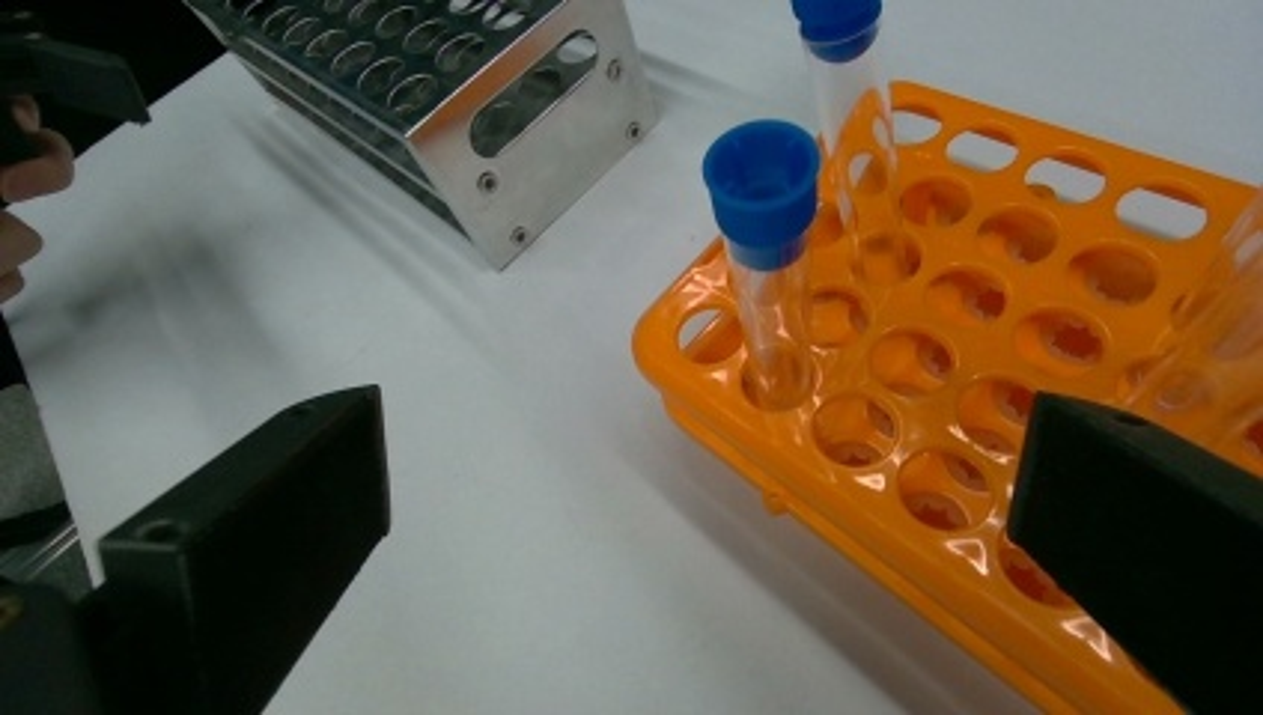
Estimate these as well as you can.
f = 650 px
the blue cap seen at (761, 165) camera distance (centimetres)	9.2
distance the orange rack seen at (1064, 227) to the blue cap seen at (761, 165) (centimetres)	11.1
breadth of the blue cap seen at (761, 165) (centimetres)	1.4
